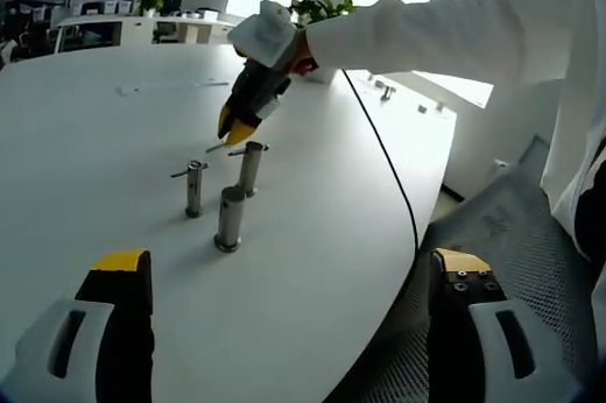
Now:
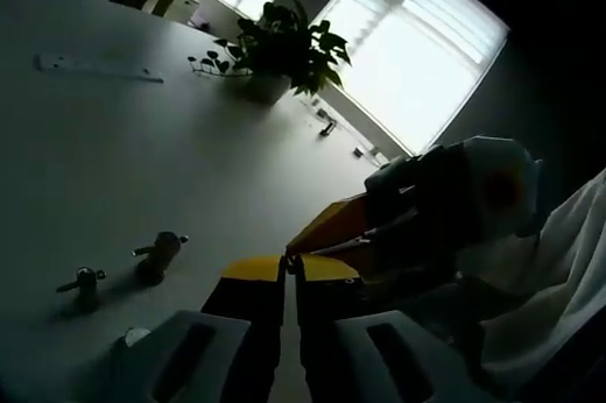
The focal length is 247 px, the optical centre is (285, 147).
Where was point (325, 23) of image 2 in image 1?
[348, 0]
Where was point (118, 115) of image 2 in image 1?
[199, 108]
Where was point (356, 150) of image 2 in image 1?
[420, 107]
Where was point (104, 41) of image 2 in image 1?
[167, 69]
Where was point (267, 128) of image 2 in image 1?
[327, 100]
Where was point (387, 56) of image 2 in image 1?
hidden
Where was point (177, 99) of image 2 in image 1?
hidden
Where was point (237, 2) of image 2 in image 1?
hidden
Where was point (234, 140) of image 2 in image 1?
[300, 110]
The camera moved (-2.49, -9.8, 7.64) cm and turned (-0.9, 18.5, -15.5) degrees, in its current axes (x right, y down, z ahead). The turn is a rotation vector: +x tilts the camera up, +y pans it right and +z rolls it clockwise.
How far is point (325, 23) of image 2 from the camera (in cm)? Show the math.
Match in image 1: (348, 0)
Lens distortion: too large to triangulate
Estimated depth ≈ 77.6 cm
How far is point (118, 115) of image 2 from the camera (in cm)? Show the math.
Match in image 1: (199, 108)
Lens distortion: too large to triangulate
Estimated depth ≈ 31.1 cm
